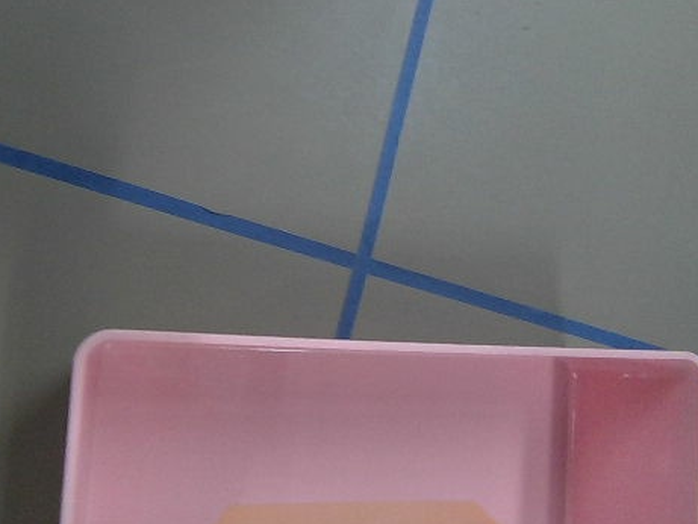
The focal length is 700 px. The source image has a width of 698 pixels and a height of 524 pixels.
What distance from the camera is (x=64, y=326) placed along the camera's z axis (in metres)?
0.356

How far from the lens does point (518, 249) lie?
45.5 centimetres

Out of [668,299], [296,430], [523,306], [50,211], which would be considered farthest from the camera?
[668,299]

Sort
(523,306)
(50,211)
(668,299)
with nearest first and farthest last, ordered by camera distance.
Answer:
(50,211)
(523,306)
(668,299)

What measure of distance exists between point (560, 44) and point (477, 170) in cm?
10.8

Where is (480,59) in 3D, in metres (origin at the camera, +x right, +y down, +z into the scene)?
(0.083, -0.128, 0.454)

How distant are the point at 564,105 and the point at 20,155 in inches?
13.25

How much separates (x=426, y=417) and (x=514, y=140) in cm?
18.4

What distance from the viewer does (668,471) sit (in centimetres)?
37.1

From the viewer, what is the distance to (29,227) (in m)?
0.354

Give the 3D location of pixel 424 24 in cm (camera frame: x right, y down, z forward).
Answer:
(4.7, -14.7, 44.2)

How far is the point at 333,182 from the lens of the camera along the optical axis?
414 millimetres

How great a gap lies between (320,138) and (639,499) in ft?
0.866

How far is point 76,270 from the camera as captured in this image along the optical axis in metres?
0.360

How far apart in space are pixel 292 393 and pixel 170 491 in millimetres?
83

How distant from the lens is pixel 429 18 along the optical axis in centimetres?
44.3

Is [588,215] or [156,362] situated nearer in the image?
[156,362]

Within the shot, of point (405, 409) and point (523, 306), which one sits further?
point (523, 306)

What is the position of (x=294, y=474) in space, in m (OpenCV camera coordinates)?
(-0.030, 0.118, 0.389)

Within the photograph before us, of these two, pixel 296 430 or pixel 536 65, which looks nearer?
pixel 296 430

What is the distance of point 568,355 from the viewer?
39.0cm

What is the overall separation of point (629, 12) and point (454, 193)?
188mm

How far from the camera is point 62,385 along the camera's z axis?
13.89 inches
